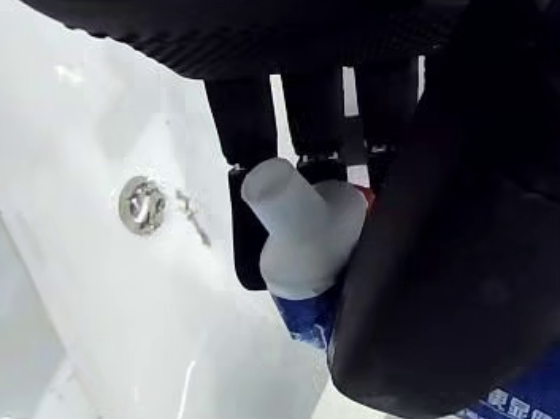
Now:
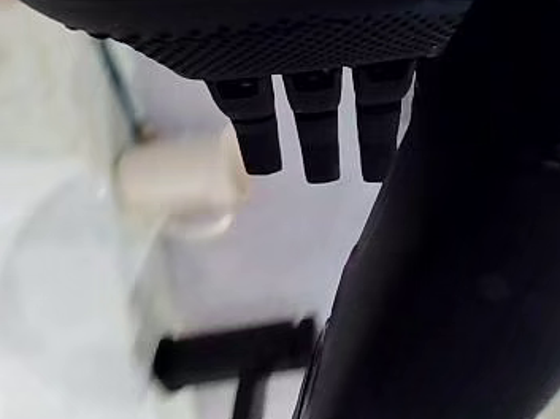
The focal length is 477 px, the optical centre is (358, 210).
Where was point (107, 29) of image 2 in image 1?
on the gripper
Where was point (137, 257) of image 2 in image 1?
hidden
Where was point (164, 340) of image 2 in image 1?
hidden
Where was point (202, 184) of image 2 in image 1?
out of view
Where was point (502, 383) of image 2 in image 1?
on the gripper
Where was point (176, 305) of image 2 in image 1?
hidden
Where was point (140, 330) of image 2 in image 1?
hidden
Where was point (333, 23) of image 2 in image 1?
on the gripper
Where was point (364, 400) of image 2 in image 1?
on the gripper
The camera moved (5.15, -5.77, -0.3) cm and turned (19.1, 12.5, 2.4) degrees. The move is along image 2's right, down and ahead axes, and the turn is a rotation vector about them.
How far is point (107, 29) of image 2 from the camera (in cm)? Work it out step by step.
Same point in image 1: it moves with the camera, so can't triangulate
Depth by eye ≈ 6.7 cm
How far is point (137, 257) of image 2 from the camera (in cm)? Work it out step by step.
Same point in image 1: hidden, so can't triangulate
Depth by eye ≈ 48.6 cm
